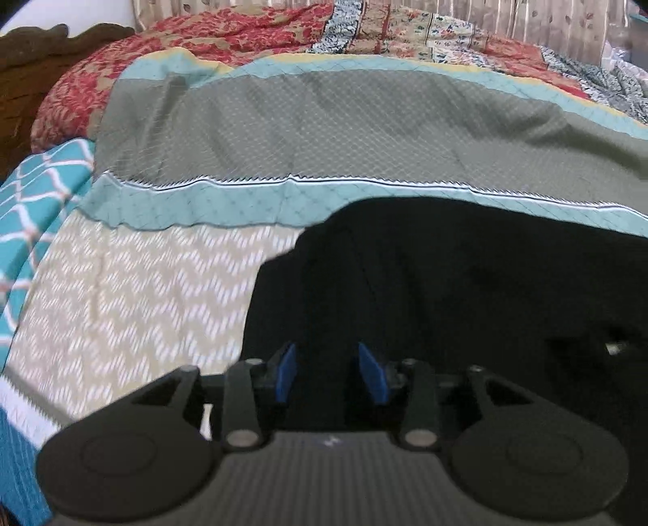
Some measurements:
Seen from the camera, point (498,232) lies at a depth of 9.8 inches.
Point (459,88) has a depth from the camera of 14.7 inches.
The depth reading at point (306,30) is 22.7 inches.
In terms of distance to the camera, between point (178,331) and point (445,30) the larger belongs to point (445,30).
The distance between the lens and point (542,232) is 9.8 inches.
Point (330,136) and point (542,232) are 12.0 inches apart.
